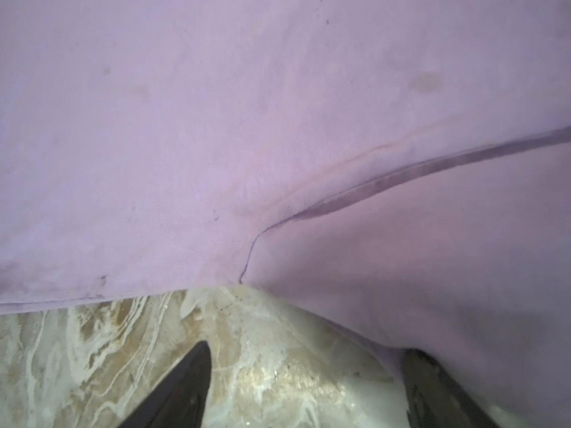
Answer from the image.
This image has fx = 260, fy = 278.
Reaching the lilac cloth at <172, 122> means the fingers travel 0.08 m to the left, 0.06 m up and 0.09 m forward.
